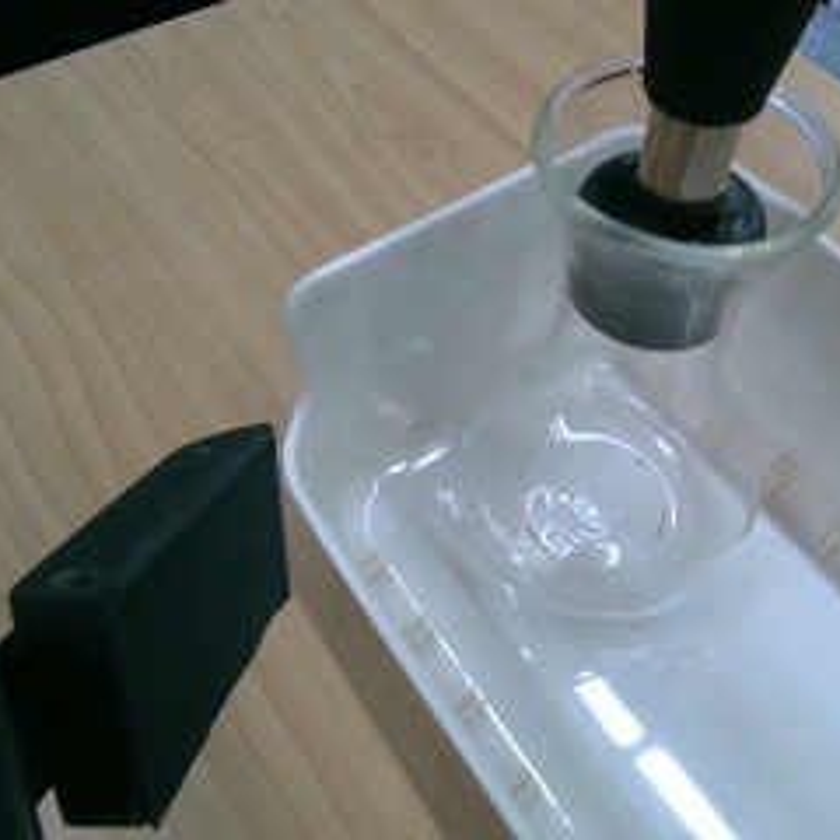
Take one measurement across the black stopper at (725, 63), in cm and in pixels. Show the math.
Real size ≈ 2.0 cm
Edge pixels: (645, 63), (782, 63)
Size in the image = 782 − 645 = 137 px
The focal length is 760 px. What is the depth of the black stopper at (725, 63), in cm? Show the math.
Distance = focal length × real size ÷ size in the image = 760 × 2.0 ÷ 137 = 11.1 cm
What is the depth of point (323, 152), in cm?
33.9
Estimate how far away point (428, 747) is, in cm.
21.2
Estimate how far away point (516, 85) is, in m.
0.371
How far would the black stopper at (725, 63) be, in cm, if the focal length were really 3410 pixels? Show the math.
Distance = focal length × real size ÷ size in the image = 3410 × 2.0 ÷ 137 = 49.8 cm
